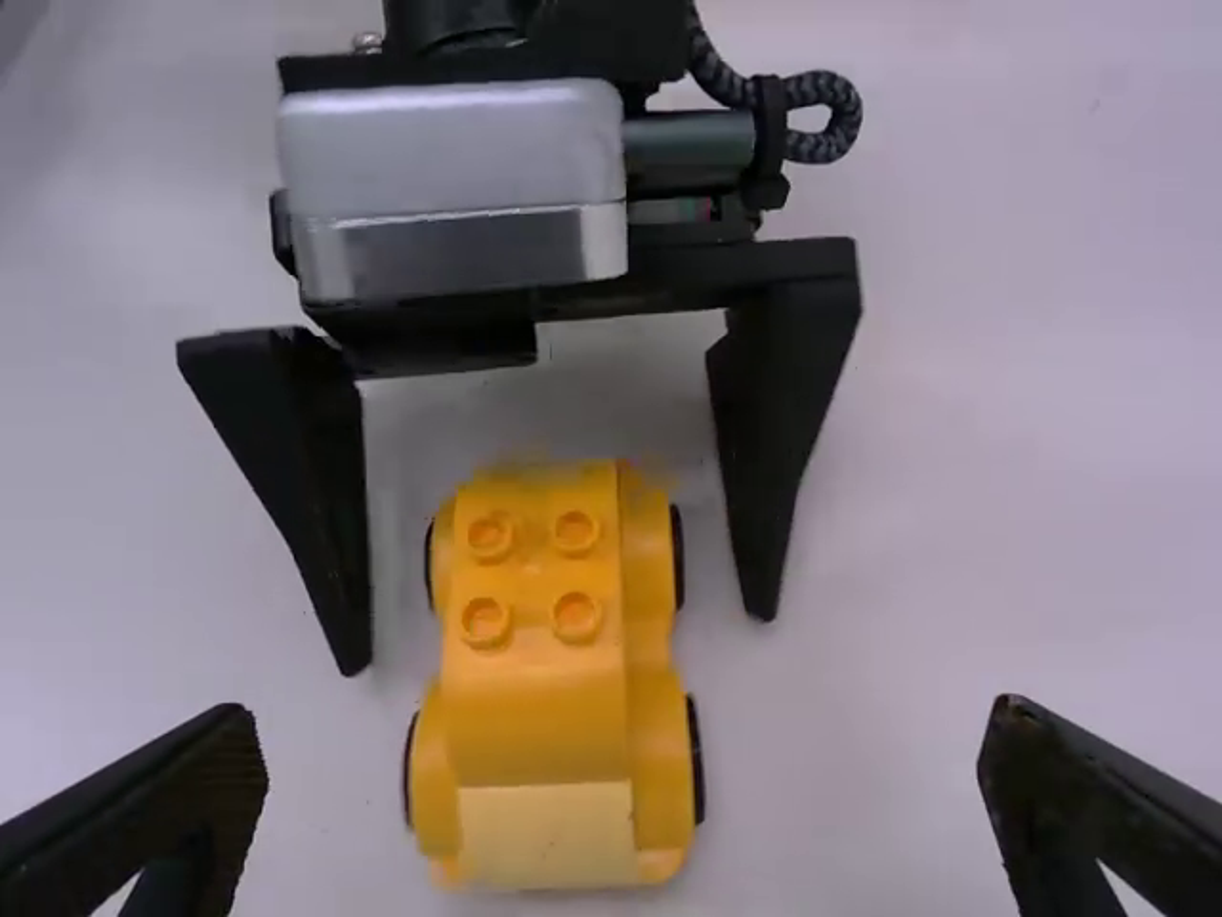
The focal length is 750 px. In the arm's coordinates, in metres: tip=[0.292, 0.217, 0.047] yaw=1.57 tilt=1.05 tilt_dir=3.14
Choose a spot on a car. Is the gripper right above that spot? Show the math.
Car: pixel (547, 707)
Going straight down, the gripper lands at: (621, 811)
Offset right in the image ≈ -0.013 m
Offset up in the image ≈ 0.014 m
Image right, in the arm's axes = (cos(yaw), sin(yaw)) = (cos(1.57), sin(1.57)) = (0.001, 1.000)
Image up, in the arm's axes = (-sin(yaw), cos(yaw)) = (-1.000, 0.001)
Move = offset right · image right + offset up · image up = -0.013 · (0.001, 1.000) + 0.014 · (-1.000, 0.001) = (-0.014, -0.013) m
New position = tip + move = (0.292, 0.217) + (-0.014, -0.013) = (0.278, 0.204) m
Distance to move = √((-0.014)² + (-0.013)²) = 0.019 m
Lined up (within 0.02 m)? 0.019 < 0.02, so yes
